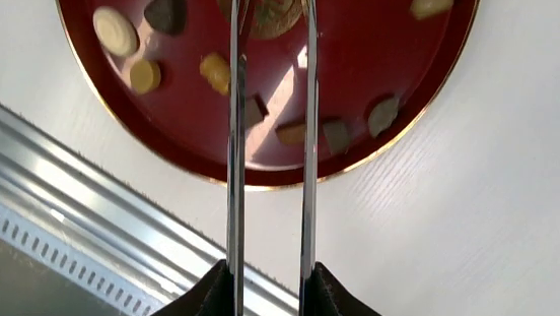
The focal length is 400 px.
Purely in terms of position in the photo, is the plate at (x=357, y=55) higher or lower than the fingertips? higher
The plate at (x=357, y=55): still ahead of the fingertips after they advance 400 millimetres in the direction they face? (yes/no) no
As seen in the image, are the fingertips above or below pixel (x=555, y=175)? below
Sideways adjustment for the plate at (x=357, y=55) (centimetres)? right by 6.3 centimetres
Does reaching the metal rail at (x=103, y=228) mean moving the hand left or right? left
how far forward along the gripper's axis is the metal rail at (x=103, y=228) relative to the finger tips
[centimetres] about 16.0 centimetres
